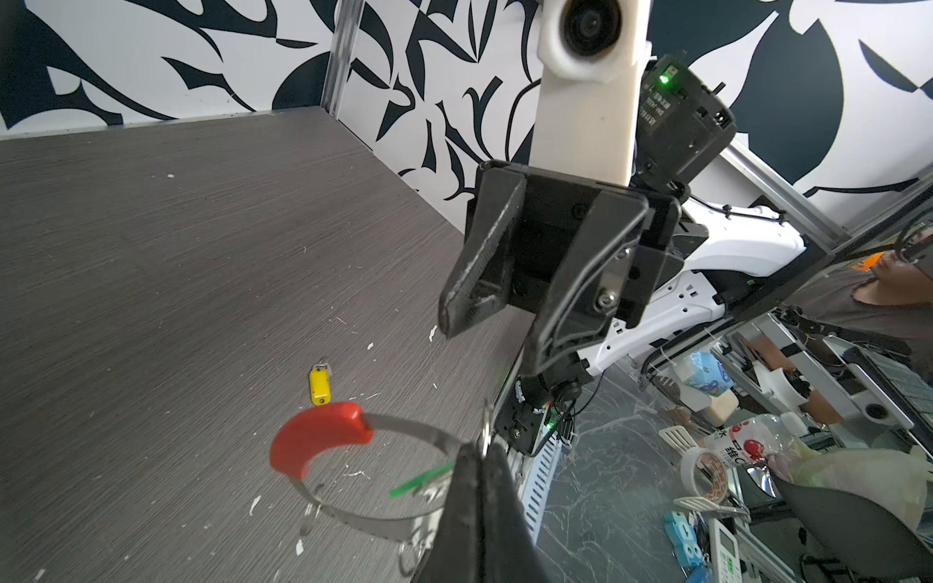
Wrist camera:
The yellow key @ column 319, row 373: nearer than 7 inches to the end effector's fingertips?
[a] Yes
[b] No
[b]
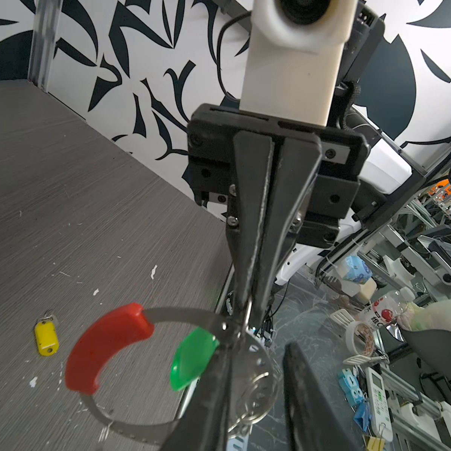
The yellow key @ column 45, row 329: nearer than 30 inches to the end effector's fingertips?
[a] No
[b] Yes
[b]
